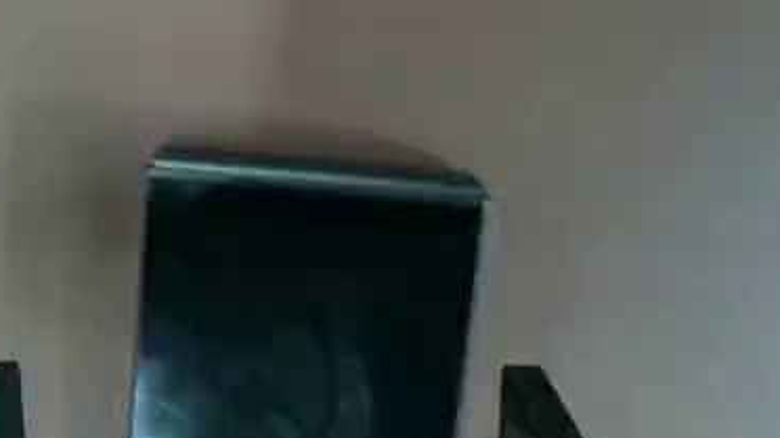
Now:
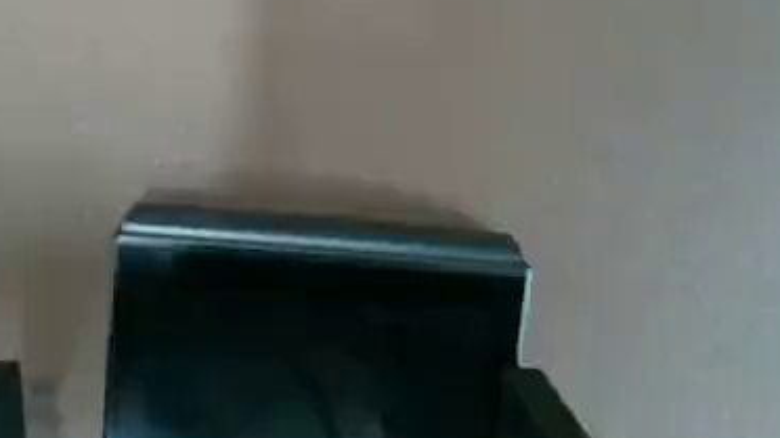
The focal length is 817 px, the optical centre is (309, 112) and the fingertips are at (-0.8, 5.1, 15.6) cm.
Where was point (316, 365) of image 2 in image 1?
[314, 285]
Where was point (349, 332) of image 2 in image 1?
[344, 250]
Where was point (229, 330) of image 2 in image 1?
[248, 247]
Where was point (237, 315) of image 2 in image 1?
[255, 235]
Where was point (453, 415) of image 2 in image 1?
[430, 323]
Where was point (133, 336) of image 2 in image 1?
[161, 260]
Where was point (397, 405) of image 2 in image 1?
[379, 321]
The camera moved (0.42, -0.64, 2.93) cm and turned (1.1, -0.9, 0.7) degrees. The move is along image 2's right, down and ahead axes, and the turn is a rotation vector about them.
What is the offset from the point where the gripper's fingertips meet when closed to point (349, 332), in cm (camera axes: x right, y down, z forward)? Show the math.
In image 1: (344, 250)
Lens distortion: small
With the camera's turn undone = (344, 250) rotated by (-1.1, 0.9, -0.7) degrees = (359, 266)
Disparity in y = 266 − 332 = -66 px
Pixels from centre = 266 − 112 = 154 px
Depth = (focal length × move down − pixels from centre × move ahead) ÷ disparity = (817 × (-0.64) − 154 × 2.93) ÷ (-66) = (-522.88 − 451.22) ÷ (-66) = -974.1 ÷ (-66) = 14.8 cm
Right of the camera = (x − centre x) × depth ÷ focal length = (349 − 309) × 14.8 ÷ 817 = 0.7 cm
Down from the camera = (y − centre y) × depth ÷ focal length = (332 − 112) × 14.8 ÷ 817 = 4.0 cm
Offset = (right, down, depth) − fingertips = (0.7, 4.0, 14.8) − (-0.8, 5.1, 15.6) = (1.5, -1.1, -0.8) cm
Is that point where the fingertips would close? maybe
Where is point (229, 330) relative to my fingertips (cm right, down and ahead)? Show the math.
In image 1: (248, 247)
Lens distortion: small
With the camera's turn undone = (248, 247) rotated by (-1.1, 0.9, -0.7) degrees = (262, 264)
Disparity in y = 264 − 330 = -66 px
Pixels from centre = 264 − 112 = 152 px
Depth = (focal length × move down − pixels from centre × move ahead) ÷ disparity = (817 × (-0.64) − 152 × 2.93) ÷ (-66) = (-522.88 − 445.36) ÷ (-66) = -968.24 ÷ (-66) = 14.7 cm
Right of the camera = (x − centre x) × depth ÷ focal length = (229 − 309) × 14.7 ÷ 817 = -1.4 cm
Down from the camera = (y − centre y) × depth ÷ focal length = (330 − 112) × 14.7 ÷ 817 = 3.9 cm
Offset = (right, down, depth) − fingertips = (-1.4, 3.9, 14.7) − (-0.8, 5.1, 15.6) = (-0.6, -1.2, -0.9) cm
Is that point where the fingertips would close? maybe
